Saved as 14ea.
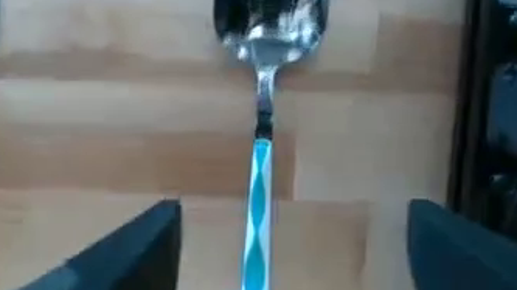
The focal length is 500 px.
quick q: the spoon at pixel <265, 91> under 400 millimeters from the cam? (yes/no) yes
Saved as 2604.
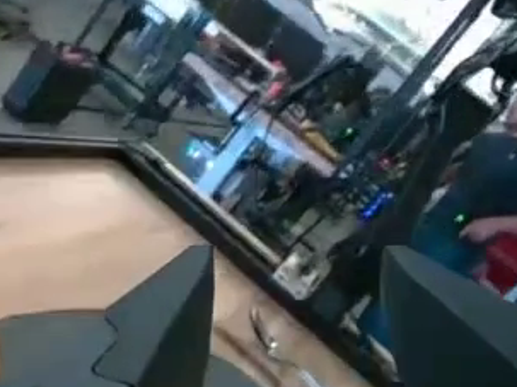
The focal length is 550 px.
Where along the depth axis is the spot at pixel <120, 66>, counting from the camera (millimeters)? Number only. 3831
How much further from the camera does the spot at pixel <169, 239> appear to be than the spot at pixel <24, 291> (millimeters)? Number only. 273
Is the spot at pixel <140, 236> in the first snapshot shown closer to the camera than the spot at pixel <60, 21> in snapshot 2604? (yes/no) yes
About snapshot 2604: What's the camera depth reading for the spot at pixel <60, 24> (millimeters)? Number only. 4264
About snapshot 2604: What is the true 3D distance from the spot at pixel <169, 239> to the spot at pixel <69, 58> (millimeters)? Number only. 2544
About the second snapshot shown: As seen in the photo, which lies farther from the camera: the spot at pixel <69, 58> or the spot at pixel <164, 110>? spot at pixel <164, 110>
